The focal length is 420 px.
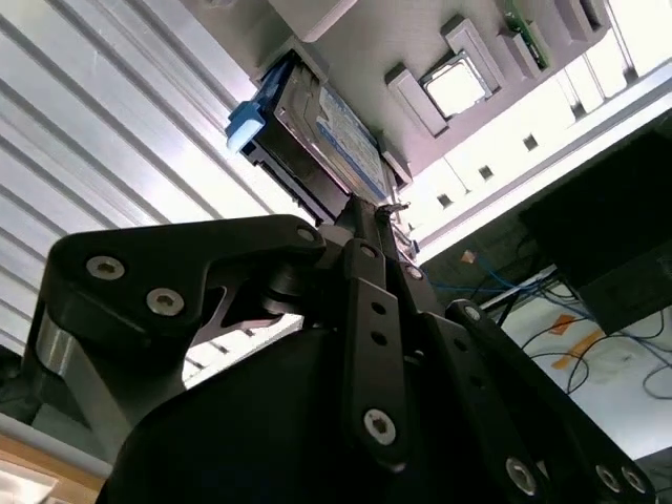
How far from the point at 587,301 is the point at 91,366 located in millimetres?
1149

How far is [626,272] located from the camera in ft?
3.130

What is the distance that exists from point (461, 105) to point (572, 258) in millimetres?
935

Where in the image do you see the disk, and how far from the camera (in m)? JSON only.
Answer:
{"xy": [326, 131], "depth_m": 0.200}

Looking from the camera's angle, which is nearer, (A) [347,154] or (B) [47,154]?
(A) [347,154]

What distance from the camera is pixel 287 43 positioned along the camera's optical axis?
247 millimetres

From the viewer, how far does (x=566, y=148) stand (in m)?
0.329

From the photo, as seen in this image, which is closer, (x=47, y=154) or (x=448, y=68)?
(x=448, y=68)

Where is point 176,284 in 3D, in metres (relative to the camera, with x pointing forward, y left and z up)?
(0.078, 0.030, -0.006)

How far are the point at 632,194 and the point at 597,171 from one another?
158 millimetres

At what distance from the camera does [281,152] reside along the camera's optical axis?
6.64 inches

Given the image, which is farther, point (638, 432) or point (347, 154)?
point (638, 432)

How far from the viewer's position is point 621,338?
141.2cm

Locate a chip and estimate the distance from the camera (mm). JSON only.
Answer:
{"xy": [458, 89], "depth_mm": 287}

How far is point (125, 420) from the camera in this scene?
2.53 inches

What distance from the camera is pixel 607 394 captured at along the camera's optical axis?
1.565 meters

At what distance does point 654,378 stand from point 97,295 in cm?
196.6

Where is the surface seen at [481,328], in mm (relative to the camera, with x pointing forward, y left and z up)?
(113, -40, -21)

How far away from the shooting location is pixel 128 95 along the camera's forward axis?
303 millimetres
